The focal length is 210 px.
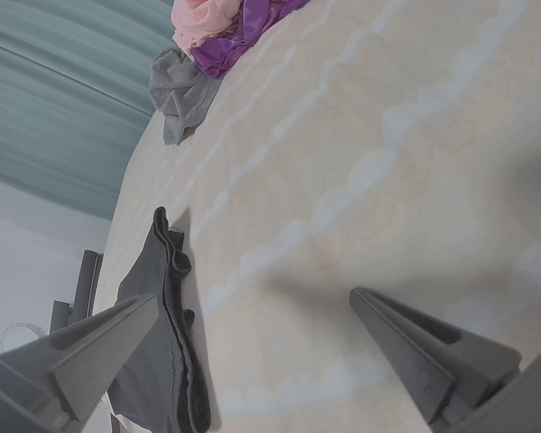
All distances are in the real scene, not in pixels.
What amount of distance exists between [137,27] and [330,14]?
151.1cm

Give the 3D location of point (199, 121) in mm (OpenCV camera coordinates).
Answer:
(-108, -145, 295)

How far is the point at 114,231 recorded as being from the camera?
2.532 feet

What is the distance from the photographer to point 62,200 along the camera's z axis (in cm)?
178.1

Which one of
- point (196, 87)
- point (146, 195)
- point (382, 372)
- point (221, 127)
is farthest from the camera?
point (146, 195)

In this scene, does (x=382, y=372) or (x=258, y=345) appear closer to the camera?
(x=382, y=372)

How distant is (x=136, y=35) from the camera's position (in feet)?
2.95

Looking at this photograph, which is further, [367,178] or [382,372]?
[367,178]

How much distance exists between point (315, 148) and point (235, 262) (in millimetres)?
94

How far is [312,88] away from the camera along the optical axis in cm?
13.8

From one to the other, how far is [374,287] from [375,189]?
0.04 m

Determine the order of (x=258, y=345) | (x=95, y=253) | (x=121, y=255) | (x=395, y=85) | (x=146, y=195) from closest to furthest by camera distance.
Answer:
1. (x=395, y=85)
2. (x=258, y=345)
3. (x=146, y=195)
4. (x=121, y=255)
5. (x=95, y=253)

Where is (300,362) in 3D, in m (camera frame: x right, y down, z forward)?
(0.016, 0.071, 0.094)

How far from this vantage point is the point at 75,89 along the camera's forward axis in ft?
3.28

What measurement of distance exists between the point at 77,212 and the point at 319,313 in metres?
2.97

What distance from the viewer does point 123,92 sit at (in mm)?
1179

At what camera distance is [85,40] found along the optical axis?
779 mm

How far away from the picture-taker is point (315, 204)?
0.376 ft

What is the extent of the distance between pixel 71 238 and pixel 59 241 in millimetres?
154

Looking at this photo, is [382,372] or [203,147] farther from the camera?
[203,147]

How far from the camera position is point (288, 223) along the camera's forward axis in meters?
0.12

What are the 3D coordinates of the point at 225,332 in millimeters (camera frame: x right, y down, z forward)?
(-30, 81, 138)

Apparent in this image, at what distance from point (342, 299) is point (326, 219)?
0.128 ft
